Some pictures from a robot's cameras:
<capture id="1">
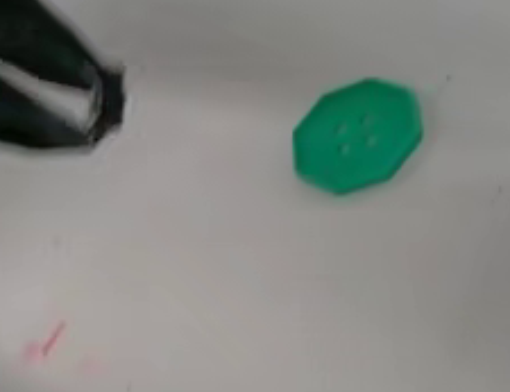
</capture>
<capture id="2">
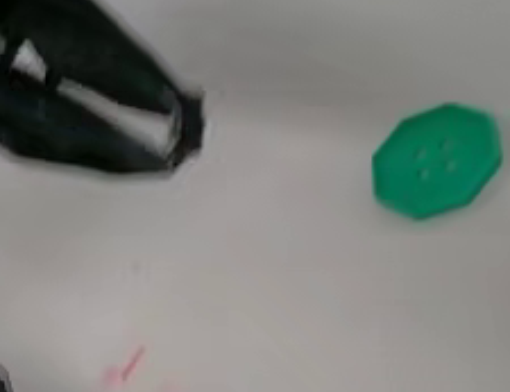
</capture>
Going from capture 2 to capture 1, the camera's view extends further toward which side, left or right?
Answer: right
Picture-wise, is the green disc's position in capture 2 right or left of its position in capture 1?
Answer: right
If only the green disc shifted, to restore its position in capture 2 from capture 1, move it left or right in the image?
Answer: right
